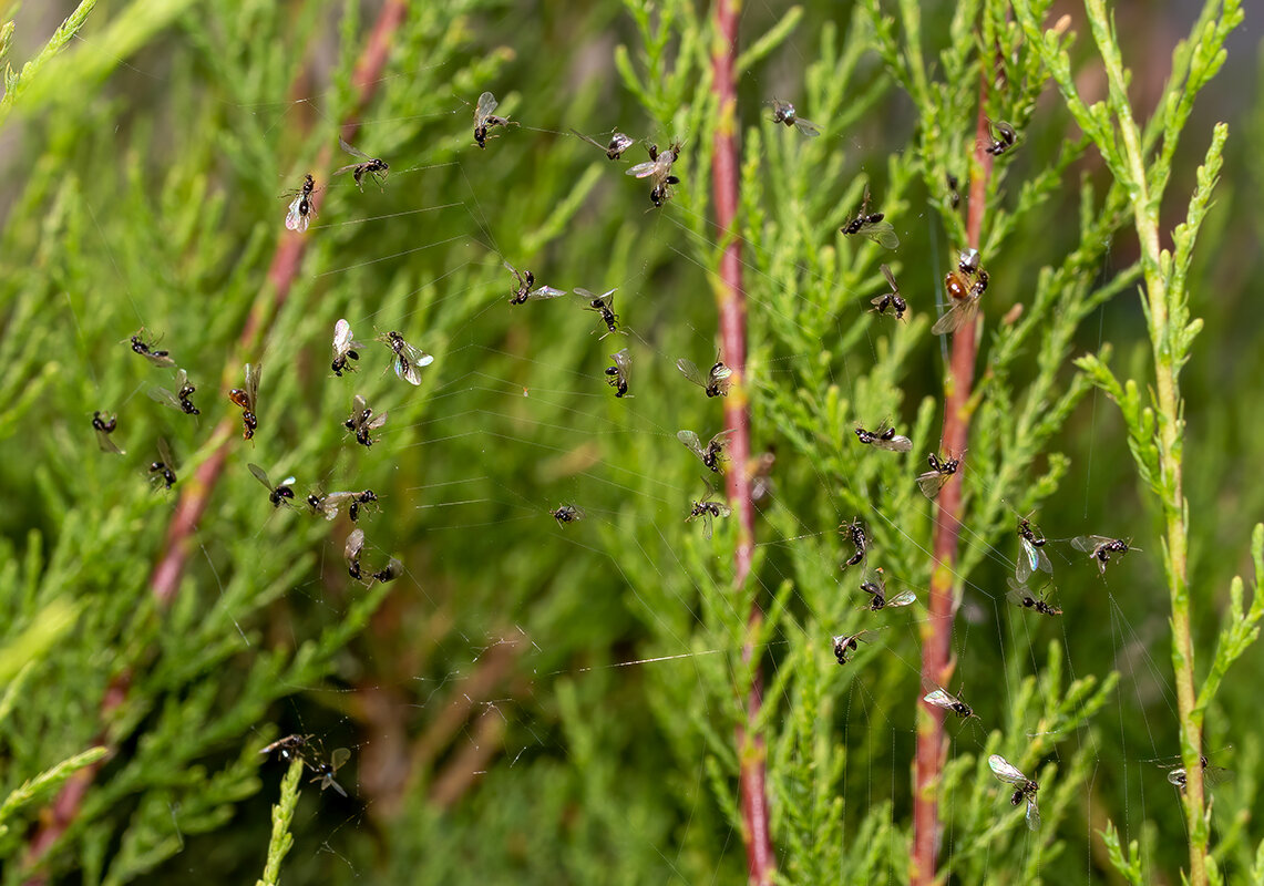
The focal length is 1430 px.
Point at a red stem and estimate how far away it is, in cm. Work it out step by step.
Position in the image: (947, 535)
Opposite edges: (915, 883), (985, 73)
Span in the image = sqrt((985 - 915)^2 + (883 - 73)^2) = 813 px
Actual span ≈ 8.5 cm
Depth = focal length * actual span / span in the image = 1430 * 8.5 / 813 = 15.0 cm
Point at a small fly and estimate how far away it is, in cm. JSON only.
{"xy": [248, 400], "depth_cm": 15.2}
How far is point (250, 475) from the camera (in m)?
0.181
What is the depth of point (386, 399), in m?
0.176
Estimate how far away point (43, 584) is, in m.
0.169
